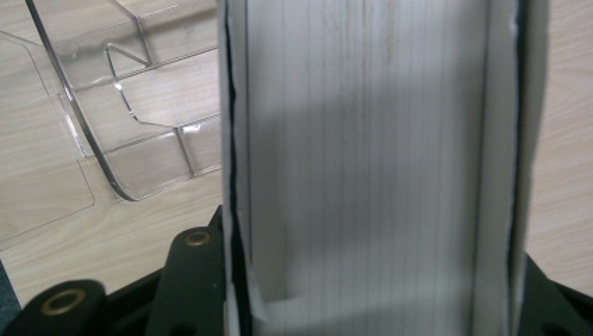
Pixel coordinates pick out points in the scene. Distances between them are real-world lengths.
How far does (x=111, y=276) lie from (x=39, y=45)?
20.4 cm

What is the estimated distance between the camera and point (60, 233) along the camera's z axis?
0.266 meters

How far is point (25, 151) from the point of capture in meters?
0.255

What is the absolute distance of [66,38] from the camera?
0.246m

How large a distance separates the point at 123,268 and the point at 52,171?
0.340ft

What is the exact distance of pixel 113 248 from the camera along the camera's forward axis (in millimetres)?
271

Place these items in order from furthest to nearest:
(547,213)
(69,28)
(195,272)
(547,213), (69,28), (195,272)

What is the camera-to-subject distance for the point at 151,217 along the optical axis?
0.890ft

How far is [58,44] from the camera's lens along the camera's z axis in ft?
0.807

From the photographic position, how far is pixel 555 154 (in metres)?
0.295

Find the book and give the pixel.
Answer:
[362,161]

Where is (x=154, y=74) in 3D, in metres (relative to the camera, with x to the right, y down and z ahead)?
(-0.121, -0.079, 0.256)

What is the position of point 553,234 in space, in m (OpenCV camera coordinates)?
(0.261, 0.067, 0.307)

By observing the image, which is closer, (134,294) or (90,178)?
(134,294)

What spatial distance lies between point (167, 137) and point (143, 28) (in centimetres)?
9.2

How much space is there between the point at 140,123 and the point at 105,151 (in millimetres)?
39

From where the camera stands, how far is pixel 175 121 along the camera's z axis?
0.262 m

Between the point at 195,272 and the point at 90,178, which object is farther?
the point at 90,178
